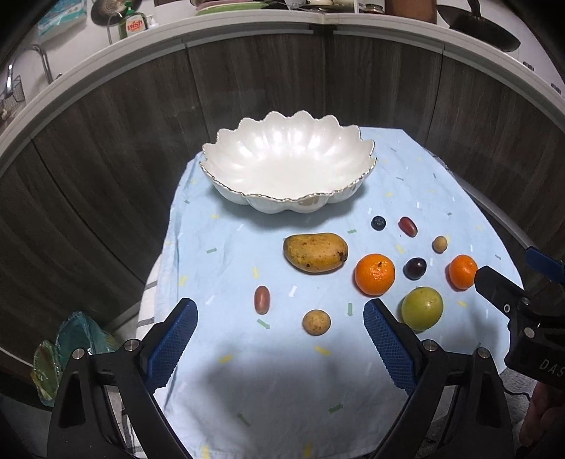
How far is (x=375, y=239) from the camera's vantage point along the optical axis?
0.901 ft

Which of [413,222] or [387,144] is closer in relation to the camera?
[413,222]

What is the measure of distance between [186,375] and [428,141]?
2.305 feet

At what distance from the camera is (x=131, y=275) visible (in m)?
0.57

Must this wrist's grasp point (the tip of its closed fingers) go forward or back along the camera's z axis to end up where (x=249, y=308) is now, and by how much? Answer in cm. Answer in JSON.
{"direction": "forward", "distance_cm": 9.9}

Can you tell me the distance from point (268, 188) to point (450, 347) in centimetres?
34.6

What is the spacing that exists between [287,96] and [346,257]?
553 mm

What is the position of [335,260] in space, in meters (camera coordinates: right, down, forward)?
(0.060, 0.021, 0.231)

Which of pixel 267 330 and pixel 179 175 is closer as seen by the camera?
pixel 267 330

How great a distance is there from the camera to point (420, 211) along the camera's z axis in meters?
0.30

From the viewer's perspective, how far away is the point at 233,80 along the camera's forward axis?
42.6 centimetres

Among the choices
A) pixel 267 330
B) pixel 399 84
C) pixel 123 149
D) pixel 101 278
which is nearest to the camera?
pixel 267 330

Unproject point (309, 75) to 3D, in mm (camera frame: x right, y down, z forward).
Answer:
(91, -520, 538)

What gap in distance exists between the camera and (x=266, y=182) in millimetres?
355

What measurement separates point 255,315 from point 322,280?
86 millimetres

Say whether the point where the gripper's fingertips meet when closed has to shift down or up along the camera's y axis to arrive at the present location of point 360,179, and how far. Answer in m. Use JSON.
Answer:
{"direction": "up", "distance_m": 0.109}

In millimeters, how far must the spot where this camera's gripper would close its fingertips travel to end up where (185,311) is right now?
59

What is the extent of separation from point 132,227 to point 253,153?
0.38 m

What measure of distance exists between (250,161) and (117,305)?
2.193ft

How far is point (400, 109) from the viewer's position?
454mm

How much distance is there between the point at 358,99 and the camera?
0.54 metres

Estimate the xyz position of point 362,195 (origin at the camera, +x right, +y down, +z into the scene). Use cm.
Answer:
(13.2, -7.3, 32.9)

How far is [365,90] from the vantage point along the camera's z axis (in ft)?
1.64

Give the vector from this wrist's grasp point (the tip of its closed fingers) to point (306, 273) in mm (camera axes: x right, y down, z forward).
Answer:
(31, 4, 123)

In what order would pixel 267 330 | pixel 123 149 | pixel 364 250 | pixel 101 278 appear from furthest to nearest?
pixel 101 278, pixel 123 149, pixel 364 250, pixel 267 330

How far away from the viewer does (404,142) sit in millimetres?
428

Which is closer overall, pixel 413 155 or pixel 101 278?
pixel 413 155
